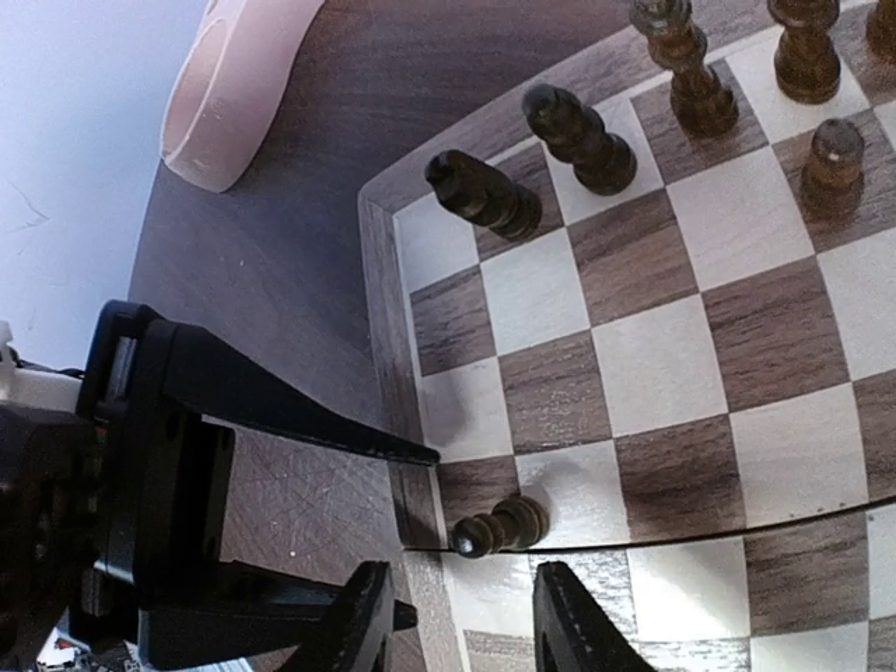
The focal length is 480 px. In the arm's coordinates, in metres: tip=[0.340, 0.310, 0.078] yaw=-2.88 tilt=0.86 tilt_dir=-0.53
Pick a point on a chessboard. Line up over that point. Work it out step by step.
Chessboard: at (667, 367)
Going straight down, the gripper lands at: (549, 544)
Gap right in the image ≈ 0.033 m
Gap up in the image ≈ 0.047 m
Image right, in the arm's axes = (cos(yaw), sin(yaw)) = (cos(-2.88), sin(-2.88)) = (-0.966, -0.259)
Image up, in the arm's axes = (-sin(yaw), cos(yaw)) = (0.259, -0.966)
Move = gap right × image right + gap up × image up = 0.033 × (-0.966, -0.259) + 0.047 × (0.259, -0.966) = (-0.020, -0.054) m
Target = tip + move = (0.340, 0.310) + (-0.020, -0.054) = (0.320, 0.256) m
Length of the move = √((-0.020)² + (-0.054)²) = 0.058 m
Already lined up (within 0.02 m)? 0.058 ≥ 0.02, so no
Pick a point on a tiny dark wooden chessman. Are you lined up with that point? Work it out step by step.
Tiny dark wooden chessman: at (514, 525)
Going straight down, the gripper lands at: (549, 544)
Gap right in the image ≈ -0.004 m
Gap up in the image ≈ 0.007 m
Image right, in the arm's axes = (cos(yaw), sin(yaw)) = (cos(-2.88), sin(-2.88)) = (-0.966, -0.259)
Image up, in the arm's axes = (-sin(yaw), cos(yaw)) = (0.259, -0.966)
Move = gap right × image right + gap up × image up = -0.004 × (-0.966, -0.259) + 0.007 × (0.259, -0.966) = (0.006, -0.006) m
Target = tip + move = (0.340, 0.310) + (0.006, -0.006) = (0.346, 0.304) m
Length of the move = √(0.006² + (-0.006)²) = 0.008 m
Lined up (within 0.02 m)? 0.008 < 0.02, so yes
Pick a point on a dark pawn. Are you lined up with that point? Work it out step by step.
Dark pawn: at (570, 126)
Going straight down, the gripper lands at: (549, 544)
Gap right in the image ≈ 0.029 m
Gap up in the image ≈ 0.097 m
Image right, in the arm's axes = (cos(yaw), sin(yaw)) = (cos(-2.88), sin(-2.88)) = (-0.966, -0.259)
Image up, in the arm's axes = (-sin(yaw), cos(yaw)) = (0.259, -0.966)
Move = gap right × image right + gap up × image up = 0.029 × (-0.966, -0.259) + 0.097 × (0.259, -0.966) = (-0.003, -0.101) m
Target = tip + move = (0.340, 0.310) + (-0.003, -0.101) = (0.337, 0.209) m
Length of the move = √((-0.003)² + (-0.101)²) = 0.101 m
Lined up (within 0.02 m)? 0.101 ≥ 0.02, so no
